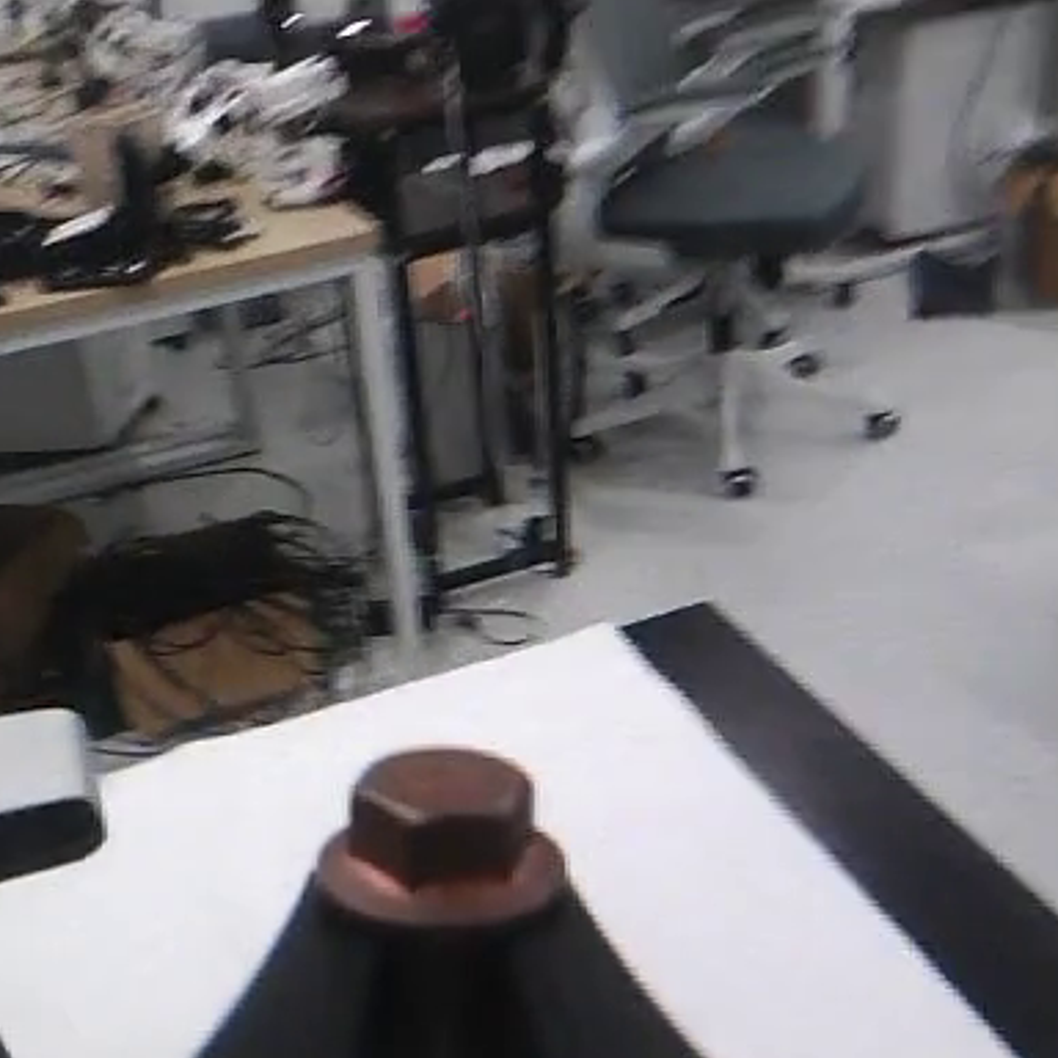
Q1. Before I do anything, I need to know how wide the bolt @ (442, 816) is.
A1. Approximately 14 millimetres.

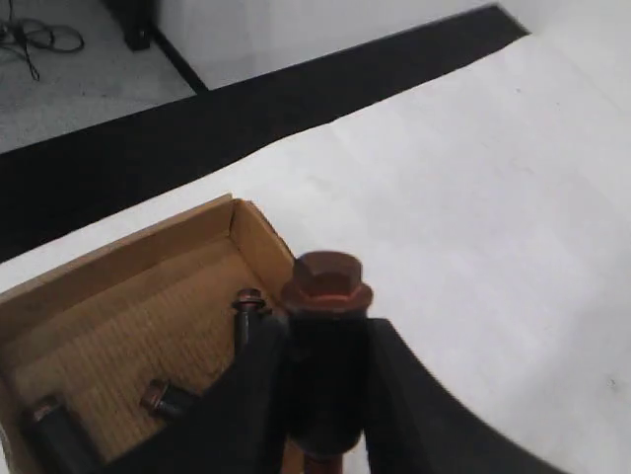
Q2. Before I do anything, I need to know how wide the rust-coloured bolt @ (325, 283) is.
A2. Approximately 16 millimetres.

